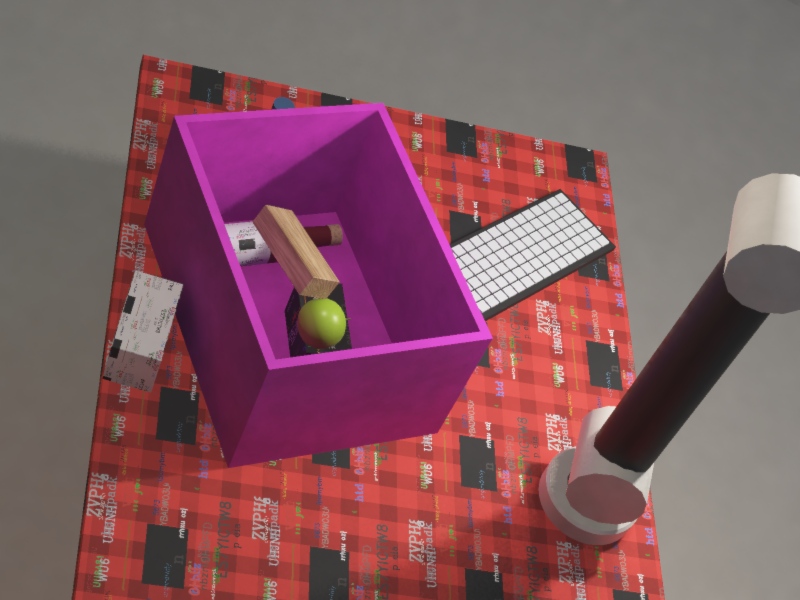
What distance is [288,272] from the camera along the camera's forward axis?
79.92 inches

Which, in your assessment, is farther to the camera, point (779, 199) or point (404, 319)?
point (404, 319)

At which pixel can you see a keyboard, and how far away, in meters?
(528, 252), 2.375 meters

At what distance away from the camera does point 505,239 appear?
237.7 cm

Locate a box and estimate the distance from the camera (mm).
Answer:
(142,331), 2007 mm

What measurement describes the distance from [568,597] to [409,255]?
494mm

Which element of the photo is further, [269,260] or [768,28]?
[768,28]

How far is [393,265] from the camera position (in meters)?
2.176

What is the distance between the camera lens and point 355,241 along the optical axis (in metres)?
2.278

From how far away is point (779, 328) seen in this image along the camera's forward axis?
3667mm

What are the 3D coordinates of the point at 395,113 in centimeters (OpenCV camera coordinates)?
(-0.7, -29.3, 249.7)

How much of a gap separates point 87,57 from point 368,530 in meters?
1.849

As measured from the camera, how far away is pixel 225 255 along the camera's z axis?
1.932 metres

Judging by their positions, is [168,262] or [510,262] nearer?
[168,262]

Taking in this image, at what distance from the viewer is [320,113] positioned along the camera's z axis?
6.982 ft

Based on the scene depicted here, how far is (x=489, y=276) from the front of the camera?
232.4 centimetres

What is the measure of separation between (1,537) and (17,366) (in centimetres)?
36.4

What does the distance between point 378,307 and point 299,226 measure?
210 mm

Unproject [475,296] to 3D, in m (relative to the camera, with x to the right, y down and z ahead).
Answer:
(0.109, -0.005, 2.289)
